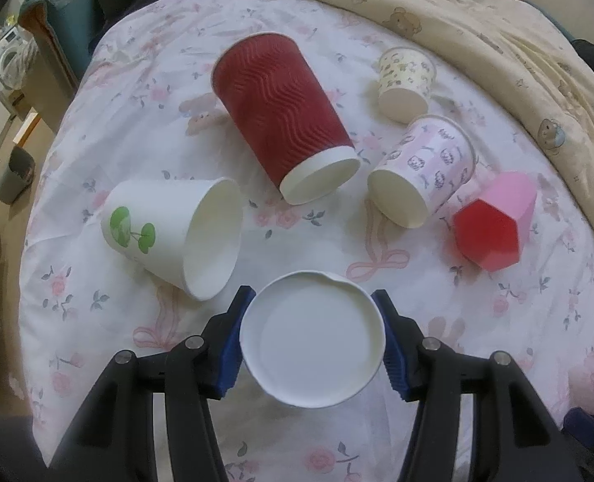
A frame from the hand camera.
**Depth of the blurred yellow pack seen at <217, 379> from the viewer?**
This photo doesn't show any blurred yellow pack.

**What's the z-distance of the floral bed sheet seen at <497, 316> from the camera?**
The floral bed sheet seen at <497, 316> sits about 16.5 centimetres away.

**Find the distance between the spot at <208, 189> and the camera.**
Estimated at 11.8 centimetres.

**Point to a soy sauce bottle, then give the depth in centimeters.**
I don't see the soy sauce bottle anywhere in the frame.

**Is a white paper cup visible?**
Yes.

